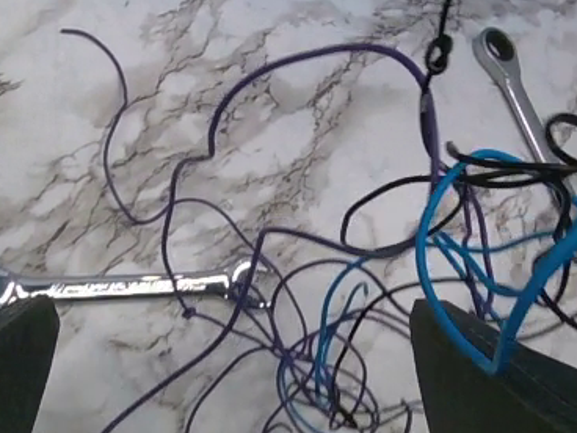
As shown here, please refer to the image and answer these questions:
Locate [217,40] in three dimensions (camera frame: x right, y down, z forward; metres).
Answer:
(-0.041, -0.101, 0.355)

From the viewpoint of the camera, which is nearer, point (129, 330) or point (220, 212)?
point (129, 330)

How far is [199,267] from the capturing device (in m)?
0.302

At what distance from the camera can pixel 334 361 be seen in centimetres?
31.8

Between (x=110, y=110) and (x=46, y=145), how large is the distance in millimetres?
38

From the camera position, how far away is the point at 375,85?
0.399 metres

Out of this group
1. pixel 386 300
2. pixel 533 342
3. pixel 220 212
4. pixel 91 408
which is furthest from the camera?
pixel 533 342

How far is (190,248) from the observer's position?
0.304m

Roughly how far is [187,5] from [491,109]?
0.223 metres

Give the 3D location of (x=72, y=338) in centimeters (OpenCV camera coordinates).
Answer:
(-9.5, 5.4, 26.4)

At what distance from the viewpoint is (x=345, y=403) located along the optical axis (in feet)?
1.024

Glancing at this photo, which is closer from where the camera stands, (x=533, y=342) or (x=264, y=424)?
(x=264, y=424)

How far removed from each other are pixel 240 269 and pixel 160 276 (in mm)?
42

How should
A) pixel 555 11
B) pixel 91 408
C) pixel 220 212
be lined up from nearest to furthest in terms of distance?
1. pixel 91 408
2. pixel 220 212
3. pixel 555 11

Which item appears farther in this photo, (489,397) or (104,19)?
(104,19)

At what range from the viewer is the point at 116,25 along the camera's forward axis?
32.9cm

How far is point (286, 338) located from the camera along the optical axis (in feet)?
1.017

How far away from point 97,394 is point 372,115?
0.233m

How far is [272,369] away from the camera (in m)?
0.301

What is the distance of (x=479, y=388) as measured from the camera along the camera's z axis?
113 mm

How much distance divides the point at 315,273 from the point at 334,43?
15.6 centimetres

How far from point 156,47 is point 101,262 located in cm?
12.6

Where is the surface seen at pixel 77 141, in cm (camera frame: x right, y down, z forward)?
(-10.3, -3.6, 29.7)
